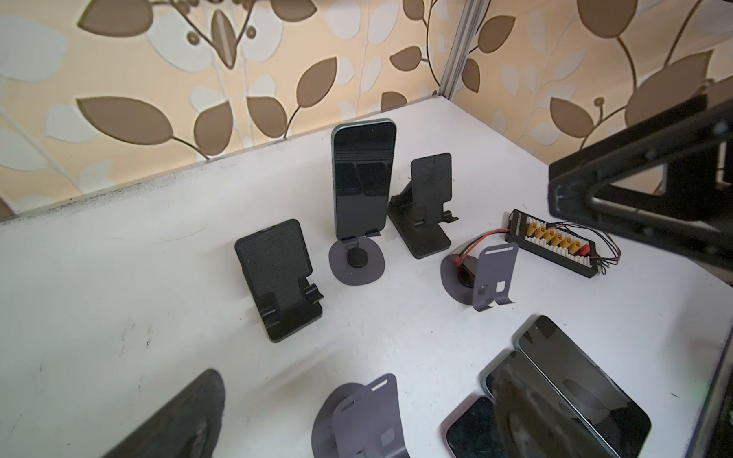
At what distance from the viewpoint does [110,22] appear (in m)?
0.343

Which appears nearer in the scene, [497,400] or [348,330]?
[497,400]

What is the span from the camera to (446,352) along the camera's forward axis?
34.3cm

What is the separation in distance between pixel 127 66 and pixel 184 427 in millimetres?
498

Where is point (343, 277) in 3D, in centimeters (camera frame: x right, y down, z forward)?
(-3.3, 6.5, 38.7)

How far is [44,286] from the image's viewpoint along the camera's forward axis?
328 mm

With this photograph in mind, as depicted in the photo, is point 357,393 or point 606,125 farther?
point 606,125

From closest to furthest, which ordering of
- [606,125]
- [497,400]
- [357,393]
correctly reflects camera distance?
[497,400] → [357,393] → [606,125]

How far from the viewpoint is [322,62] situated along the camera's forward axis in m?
0.553

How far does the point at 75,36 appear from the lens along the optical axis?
333 mm

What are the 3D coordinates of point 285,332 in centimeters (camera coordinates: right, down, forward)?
(-9.8, 11.6, 32.5)

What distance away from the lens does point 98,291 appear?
333mm

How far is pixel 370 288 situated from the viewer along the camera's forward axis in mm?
385

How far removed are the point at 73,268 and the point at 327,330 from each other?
1.113ft

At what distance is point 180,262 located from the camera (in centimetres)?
37.2

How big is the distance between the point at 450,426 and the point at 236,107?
565 millimetres

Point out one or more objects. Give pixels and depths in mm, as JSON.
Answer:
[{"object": "empty grey stand", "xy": [362, 425], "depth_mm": 213}, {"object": "grey round-based phone stand", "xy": [356, 264], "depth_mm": 397}, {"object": "connector board", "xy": [550, 243], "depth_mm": 469}]

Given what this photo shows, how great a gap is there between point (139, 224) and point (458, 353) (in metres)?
0.481
